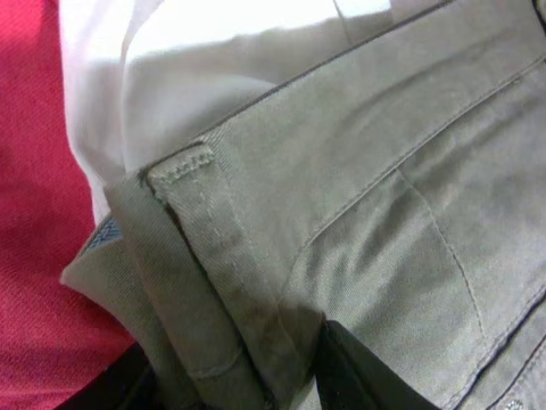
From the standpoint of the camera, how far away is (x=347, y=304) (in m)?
0.093

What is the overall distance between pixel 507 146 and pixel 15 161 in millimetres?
155

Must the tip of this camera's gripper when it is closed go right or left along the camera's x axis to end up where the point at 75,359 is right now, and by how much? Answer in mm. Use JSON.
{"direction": "left", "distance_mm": 39}

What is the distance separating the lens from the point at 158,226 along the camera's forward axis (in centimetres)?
7.5

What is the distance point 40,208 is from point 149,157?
33 mm

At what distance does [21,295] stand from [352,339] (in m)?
0.075

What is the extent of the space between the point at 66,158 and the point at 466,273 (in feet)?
0.384

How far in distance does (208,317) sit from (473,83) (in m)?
0.121

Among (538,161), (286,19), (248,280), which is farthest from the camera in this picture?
(538,161)

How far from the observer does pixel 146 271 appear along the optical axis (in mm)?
74

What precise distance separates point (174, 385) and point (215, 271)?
25 millimetres

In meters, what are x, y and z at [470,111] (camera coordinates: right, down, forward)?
(0.067, -0.032, 0.129)

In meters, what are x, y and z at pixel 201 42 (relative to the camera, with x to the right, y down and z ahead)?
(-0.019, -0.042, 0.095)

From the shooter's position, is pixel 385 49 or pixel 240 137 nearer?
pixel 240 137

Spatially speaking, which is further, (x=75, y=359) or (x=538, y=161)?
(x=538, y=161)

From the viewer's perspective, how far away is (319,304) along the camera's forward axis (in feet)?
0.291

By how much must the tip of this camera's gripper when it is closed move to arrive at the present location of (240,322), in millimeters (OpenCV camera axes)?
(0, -9, -17)

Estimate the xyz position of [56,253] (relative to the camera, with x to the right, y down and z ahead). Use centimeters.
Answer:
(-5.4, 1.2, 8.7)

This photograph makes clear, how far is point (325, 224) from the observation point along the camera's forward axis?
94mm

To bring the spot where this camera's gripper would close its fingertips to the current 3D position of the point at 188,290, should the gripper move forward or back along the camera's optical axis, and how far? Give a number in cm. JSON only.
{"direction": "back", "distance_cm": 1.9}

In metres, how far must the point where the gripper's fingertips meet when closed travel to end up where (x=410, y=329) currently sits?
0.043

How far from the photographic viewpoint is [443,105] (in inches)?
4.86

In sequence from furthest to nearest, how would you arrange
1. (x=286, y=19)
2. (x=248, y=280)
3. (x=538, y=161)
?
(x=538, y=161), (x=286, y=19), (x=248, y=280)

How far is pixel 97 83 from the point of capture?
8.5cm

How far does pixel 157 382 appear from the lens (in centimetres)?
7.2

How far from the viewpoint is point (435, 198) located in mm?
112
